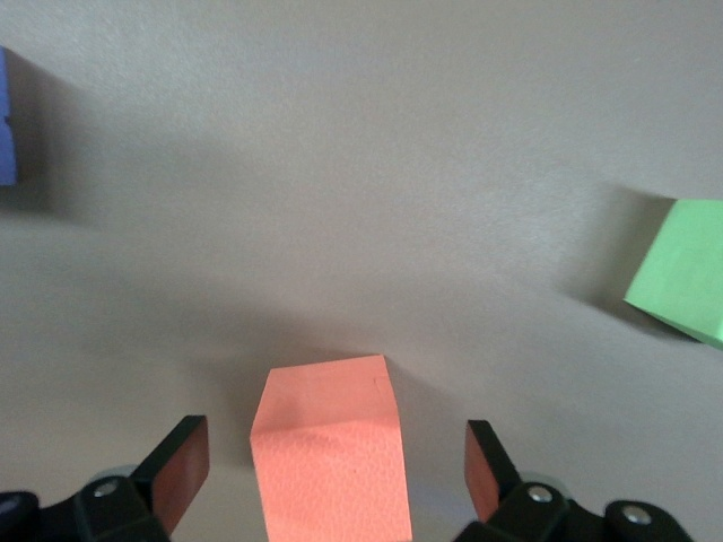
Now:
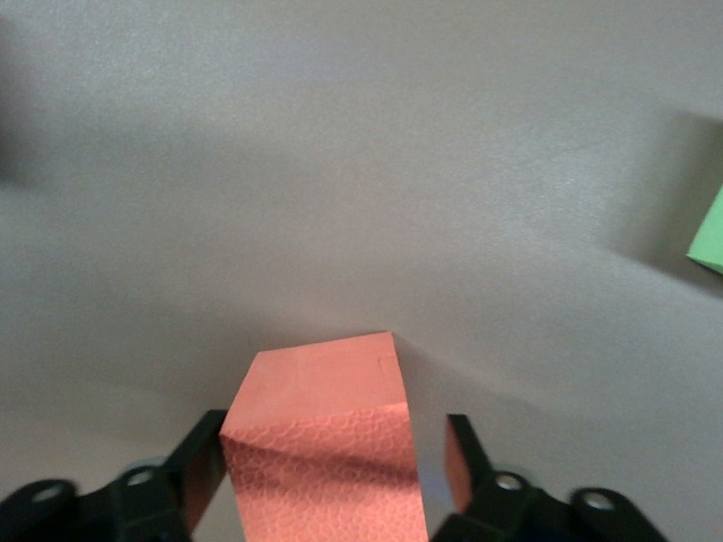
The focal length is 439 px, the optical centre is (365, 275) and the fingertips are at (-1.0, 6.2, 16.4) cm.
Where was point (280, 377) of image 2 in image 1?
[293, 391]
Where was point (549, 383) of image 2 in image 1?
[513, 401]
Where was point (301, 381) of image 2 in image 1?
[310, 394]
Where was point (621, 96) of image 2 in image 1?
[575, 172]
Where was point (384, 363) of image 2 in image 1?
[379, 382]
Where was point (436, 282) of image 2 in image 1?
[421, 314]
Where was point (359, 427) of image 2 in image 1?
[361, 434]
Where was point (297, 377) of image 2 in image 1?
[307, 392]
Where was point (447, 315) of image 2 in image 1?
[430, 342]
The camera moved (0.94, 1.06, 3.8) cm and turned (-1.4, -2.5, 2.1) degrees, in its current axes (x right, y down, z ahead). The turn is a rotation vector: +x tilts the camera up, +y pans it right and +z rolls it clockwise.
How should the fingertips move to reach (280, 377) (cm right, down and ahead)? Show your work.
Match in image 1: (293, 391)
Lens distortion: small
With the camera's turn undone = (293, 391) rotated by (1.4, 2.5, -2.1) degrees = (317, 381)
Shift in x = 317 − 280 = 37 px
Pixels from centre = 317 − 365 = -48 px
Depth = (focal length × move right − pixels from centre × move ahead) / shift = (439 × 0.94 − (-48) × 3.8) / 37 = (412.66 − (-182.4)) / 37 = 595.06 / 37 = 16.1 cm
Right of the camera = (x − centre x) × depth / focal length = (280 − 365) × 16.1 / 439 = -3.1 cm
Down from the camera = (y − centre y) × depth / focal length = (377 − 275) × 16.1 / 439 = 3.7 cm
From the fingertips = (right, down, depth) − fingertips = (-3.1, 3.7, 16.1) − (-1.0, 6.2, 16.4) = (-2.1, -2.5, -0.3) cm
Between the fingers? no
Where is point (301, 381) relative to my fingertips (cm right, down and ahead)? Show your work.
Match in image 1: (310, 394)
Lens distortion: small
With the camera's turn undone = (310, 394) rotated by (1.4, 2.5, -2.1) degrees = (334, 384)
Shift in x = 334 − 301 = 33 px
Pixels from centre = 334 − 365 = -31 px
Depth = (focal length × move right − pixels from centre × move ahead) / shift = (439 × 0.94 − (-31) × 3.8) / 33 = (412.66 − (-117.8)) / 33 = 530.46 / 33 = 16.1 cm
Right of the camera = (x − centre x) × depth / focal length = (301 − 365) × 16.1 / 439 = -2.3 cm
Down from the camera = (y − centre y) × depth / focal length = (381 − 275) × 16.1 / 439 = 3.9 cm
From the fingertips = (right, down, depth) − fingertips = (-2.3, 3.9, 16.1) − (-1.0, 6.2, 16.4) = (-1.3, -2.3, -0.3) cm
Between the fingers? no
